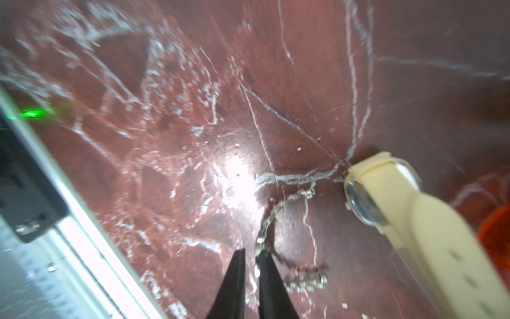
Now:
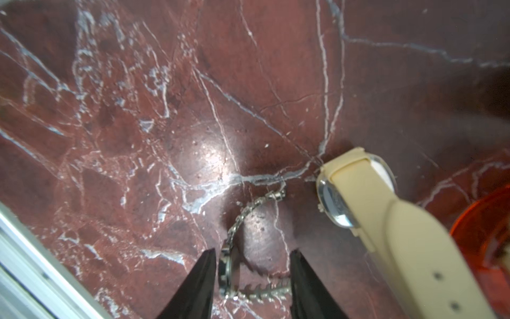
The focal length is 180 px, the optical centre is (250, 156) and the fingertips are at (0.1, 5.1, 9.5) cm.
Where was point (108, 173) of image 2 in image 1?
[162, 170]
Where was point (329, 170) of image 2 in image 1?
[357, 171]
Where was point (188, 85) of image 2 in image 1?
[234, 97]
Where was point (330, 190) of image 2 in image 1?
[358, 190]
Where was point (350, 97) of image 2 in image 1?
[376, 107]
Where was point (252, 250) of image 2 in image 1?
[282, 243]
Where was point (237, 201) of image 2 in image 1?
[271, 198]
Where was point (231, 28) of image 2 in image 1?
[273, 51]
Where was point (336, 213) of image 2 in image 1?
[363, 211]
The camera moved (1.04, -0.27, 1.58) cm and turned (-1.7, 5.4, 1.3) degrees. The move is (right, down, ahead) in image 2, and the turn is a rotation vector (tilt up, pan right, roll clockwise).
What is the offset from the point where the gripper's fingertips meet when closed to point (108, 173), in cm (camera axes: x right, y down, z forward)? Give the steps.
Match in image 1: (162, 170)
Lens distortion: small
Without the rotation = (162, 170) rotated by (1.7, -5.4, -1.3) degrees = (140, 168)
Shift in x = 140 - 108 = 32 px
Pixels from centre = 140 - 250 = -110 px
Depth = (focal length * move right - pixels from centre * move ahead) / shift = (180 * 1.04 - (-110) * 1.58) / 32 = (187.2 - (-173.8)) / 32 = 361 / 32 = 11.3 cm
Right of the camera = (x - centre x) * depth / focal length = (108 - 250) * 11.3 / 180 = -8.9 cm
Down from the camera = (y - centre y) * depth / focal length = (173 - 156) * 11.3 / 180 = 1.1 cm
Offset = (right, down, depth) - fingertips = (-8.9, 1.1, 11.3) - (0.1, 5.1, 9.5) = (-9.0, -4.0, 1.8) cm
Between the fingers? no
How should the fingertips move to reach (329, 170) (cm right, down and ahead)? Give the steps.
Match in image 1: (357, 171)
Lens distortion: small
Without the rotation = (357, 171) rotated by (1.7, -5.4, -1.3) degrees = (335, 163)
Shift in y = 163 - 170 = -7 px, too small to triangulate
Depth: about 8.1 cm
Right of the camera = (x - centre x) * depth / focal length = (329 - 250) * 8.1 / 180 = 3.6 cm
Down from the camera = (y - centre y) * depth / focal length = (170 - 156) * 8.1 / 180 = 0.6 cm
Offset = (right, down, depth) - fingertips = (3.6, 0.6, 8.1) - (0.1, 5.1, 9.5) = (3.5, -4.5, -1.4) cm
Between the fingers? no
